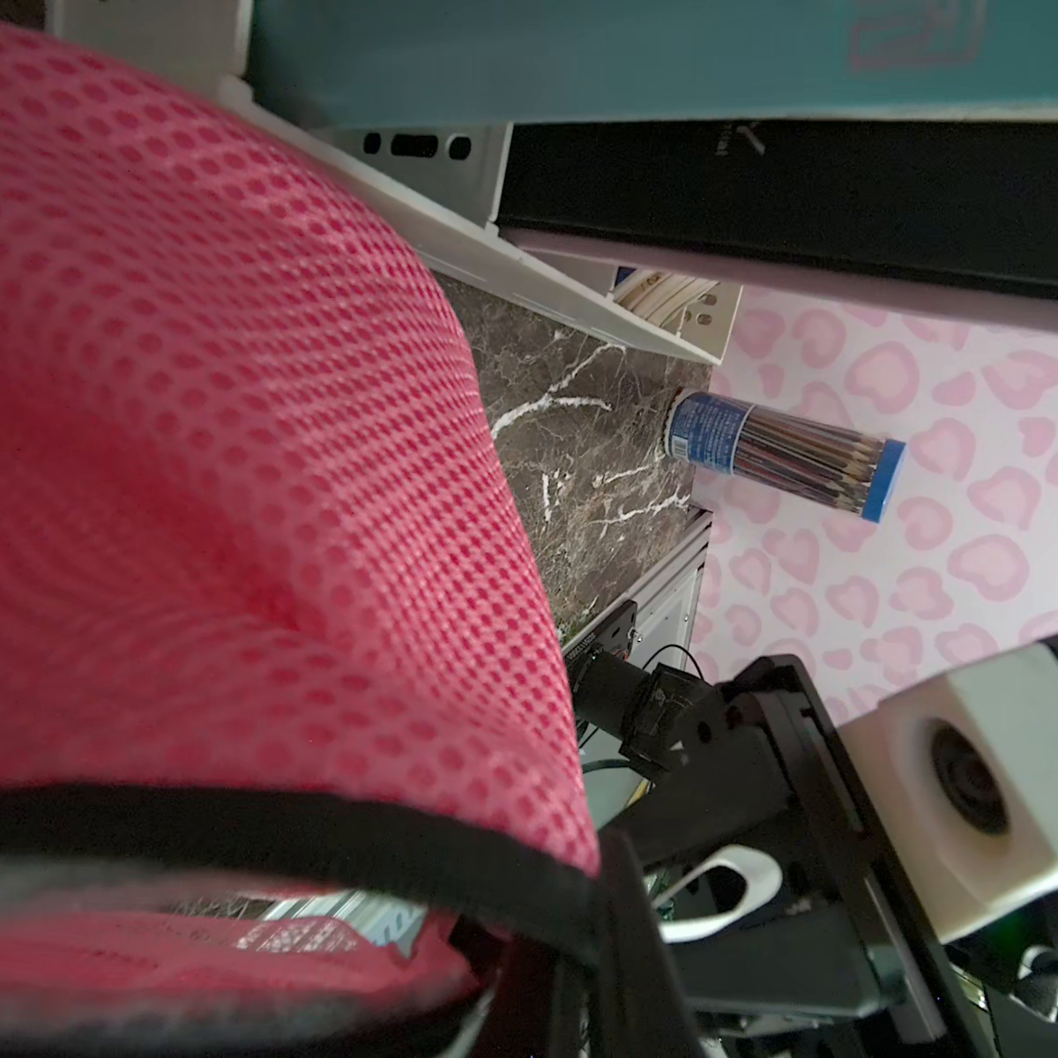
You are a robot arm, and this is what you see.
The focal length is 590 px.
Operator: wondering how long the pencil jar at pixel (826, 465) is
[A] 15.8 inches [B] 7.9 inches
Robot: [B] 7.9 inches
